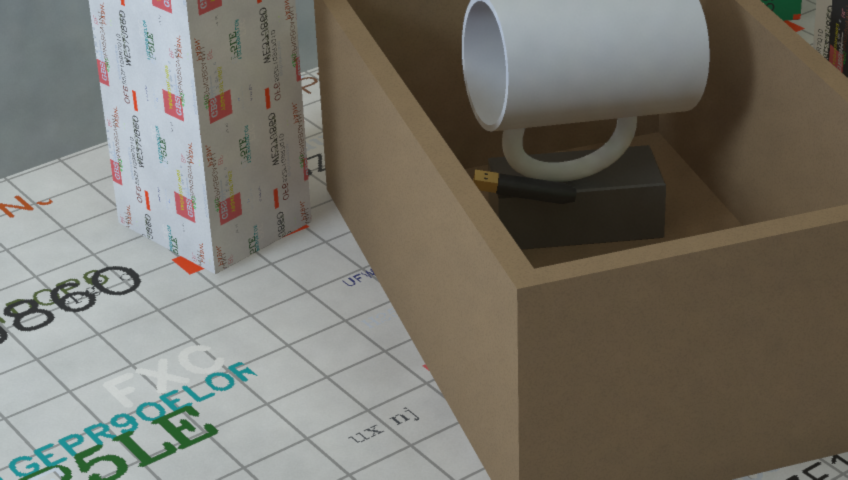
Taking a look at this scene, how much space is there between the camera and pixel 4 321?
0.967 m

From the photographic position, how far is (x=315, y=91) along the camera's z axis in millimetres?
1163

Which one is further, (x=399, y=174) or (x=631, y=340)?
(x=399, y=174)

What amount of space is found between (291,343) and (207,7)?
0.537 ft

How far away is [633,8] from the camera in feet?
3.071

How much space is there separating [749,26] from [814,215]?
18.9 centimetres

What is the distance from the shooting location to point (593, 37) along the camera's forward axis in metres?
0.925

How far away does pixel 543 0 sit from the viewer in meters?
0.930

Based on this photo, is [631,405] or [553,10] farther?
[553,10]

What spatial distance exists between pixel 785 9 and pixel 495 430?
48.8 centimetres

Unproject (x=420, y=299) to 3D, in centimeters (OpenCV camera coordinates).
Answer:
(-0.2, 2.7, 91.0)

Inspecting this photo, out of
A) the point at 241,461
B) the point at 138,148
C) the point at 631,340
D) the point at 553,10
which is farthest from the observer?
the point at 138,148

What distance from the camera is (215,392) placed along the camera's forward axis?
35.88 inches

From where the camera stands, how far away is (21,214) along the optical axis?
41.49 inches

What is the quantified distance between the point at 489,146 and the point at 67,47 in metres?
0.443

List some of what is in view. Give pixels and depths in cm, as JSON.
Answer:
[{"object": "block", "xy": [596, 206], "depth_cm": 99.1}]

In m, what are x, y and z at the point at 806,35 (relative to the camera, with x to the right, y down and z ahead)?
(0.233, -0.124, 1.204)

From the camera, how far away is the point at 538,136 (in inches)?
42.42
